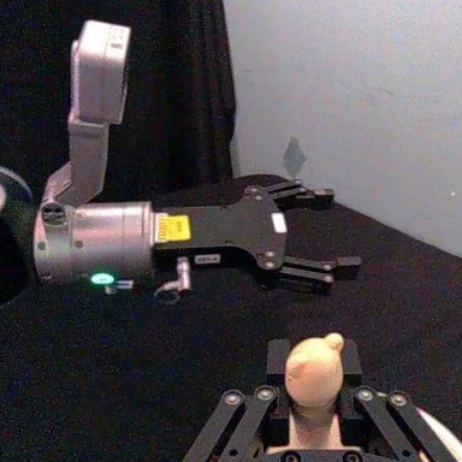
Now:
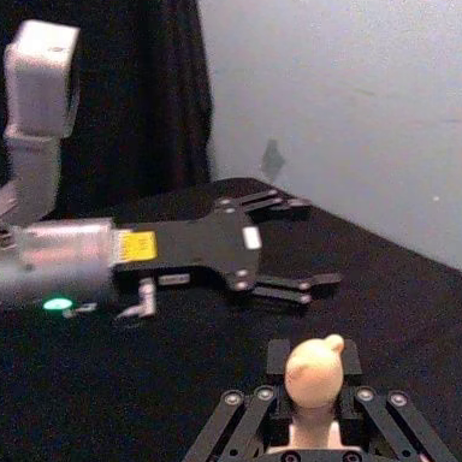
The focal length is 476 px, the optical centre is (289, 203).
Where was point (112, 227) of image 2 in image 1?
[151, 211]
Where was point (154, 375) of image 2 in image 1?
[184, 351]
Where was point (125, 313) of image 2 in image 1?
[164, 288]
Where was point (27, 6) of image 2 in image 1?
[63, 8]
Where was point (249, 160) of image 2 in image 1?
[271, 157]
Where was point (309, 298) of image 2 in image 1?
[332, 279]
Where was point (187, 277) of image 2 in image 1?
[218, 257]
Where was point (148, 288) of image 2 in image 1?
[184, 265]
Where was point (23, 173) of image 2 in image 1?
[78, 157]
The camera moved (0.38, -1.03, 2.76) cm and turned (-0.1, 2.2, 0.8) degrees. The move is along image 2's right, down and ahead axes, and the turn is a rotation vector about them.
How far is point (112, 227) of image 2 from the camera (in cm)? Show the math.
In image 1: (151, 211)
Lens distortion: small
With the camera's turn undone = (151, 211) rotated by (0.1, -2.2, -0.8) degrees = (131, 212)
Disparity in x = 131 - 112 = 19 px
Pixels from centre = 131 - 289 = -158 px
Depth = (focal length * move right - pixels from centre * move ahead) / disparity = (476 * 0.38 - (-158) * 2.76) / 19 = (180.88 - (-436.08)) / 19 = 616.96 / 19 = 32.5 cm
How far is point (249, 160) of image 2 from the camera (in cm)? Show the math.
In image 1: (271, 157)
Lens distortion: small
With the camera's turn undone = (271, 157) rotated by (0.1, -2.2, -0.8) degrees = (252, 156)
Disparity in y = 156 - 160 = -4 px, too small to triangulate
Depth by eye ≈ 87.0 cm
